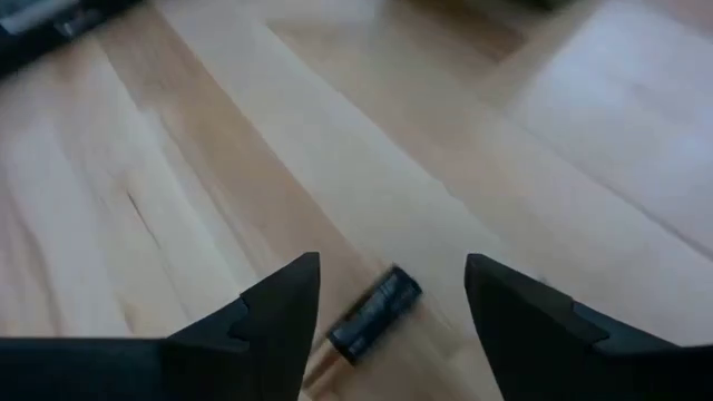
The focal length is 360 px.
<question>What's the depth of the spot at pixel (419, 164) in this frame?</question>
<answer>156 millimetres</answer>
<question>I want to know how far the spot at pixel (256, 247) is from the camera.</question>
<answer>149 millimetres</answer>
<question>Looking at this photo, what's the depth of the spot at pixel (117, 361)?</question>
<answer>35 millimetres</answer>
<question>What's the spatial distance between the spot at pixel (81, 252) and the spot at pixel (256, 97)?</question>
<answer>110 millimetres</answer>
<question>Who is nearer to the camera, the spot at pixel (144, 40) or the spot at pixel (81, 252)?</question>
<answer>the spot at pixel (81, 252)</answer>
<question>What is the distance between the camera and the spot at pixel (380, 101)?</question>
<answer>177 millimetres</answer>
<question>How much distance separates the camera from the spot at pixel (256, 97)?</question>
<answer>192 millimetres</answer>
